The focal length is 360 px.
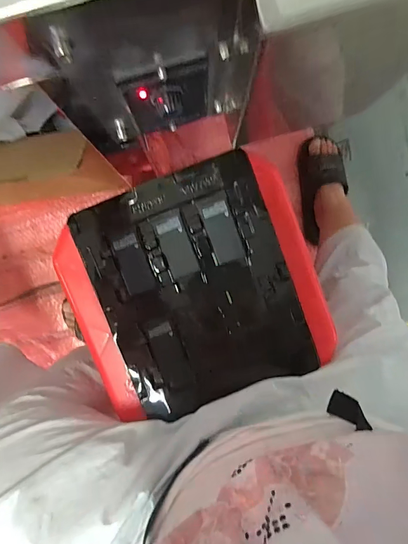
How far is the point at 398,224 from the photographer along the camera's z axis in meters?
0.977

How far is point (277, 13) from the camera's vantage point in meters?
0.168

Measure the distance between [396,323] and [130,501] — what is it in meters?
0.422

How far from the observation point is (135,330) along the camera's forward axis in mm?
424

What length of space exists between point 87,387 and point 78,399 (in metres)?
0.023

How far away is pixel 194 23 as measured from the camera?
0.213 meters

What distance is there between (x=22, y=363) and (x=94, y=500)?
28.2cm

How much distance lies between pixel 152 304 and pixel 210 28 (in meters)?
0.281

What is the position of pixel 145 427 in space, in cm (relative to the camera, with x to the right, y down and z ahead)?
(-6.9, 18.4, 41.1)

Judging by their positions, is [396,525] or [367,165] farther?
[367,165]

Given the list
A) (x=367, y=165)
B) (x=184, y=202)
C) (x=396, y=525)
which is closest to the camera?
(x=396, y=525)

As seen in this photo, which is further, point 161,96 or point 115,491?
point 115,491

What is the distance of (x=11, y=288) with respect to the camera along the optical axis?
3.009 feet

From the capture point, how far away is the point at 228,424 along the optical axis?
15.49 inches

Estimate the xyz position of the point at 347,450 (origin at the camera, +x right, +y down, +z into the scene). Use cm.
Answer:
(9.0, 11.4, 22.3)

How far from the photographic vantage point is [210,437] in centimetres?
38.3

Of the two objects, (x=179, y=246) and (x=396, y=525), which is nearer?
(x=396, y=525)

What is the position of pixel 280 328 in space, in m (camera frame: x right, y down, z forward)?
(0.090, 0.069, 0.427)

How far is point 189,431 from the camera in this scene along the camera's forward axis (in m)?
0.389

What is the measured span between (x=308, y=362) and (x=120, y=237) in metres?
0.264

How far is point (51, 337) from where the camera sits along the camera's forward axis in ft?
2.995

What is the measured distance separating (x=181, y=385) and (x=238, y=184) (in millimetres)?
245

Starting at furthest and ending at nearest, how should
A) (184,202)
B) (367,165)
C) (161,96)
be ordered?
1. (367,165)
2. (184,202)
3. (161,96)
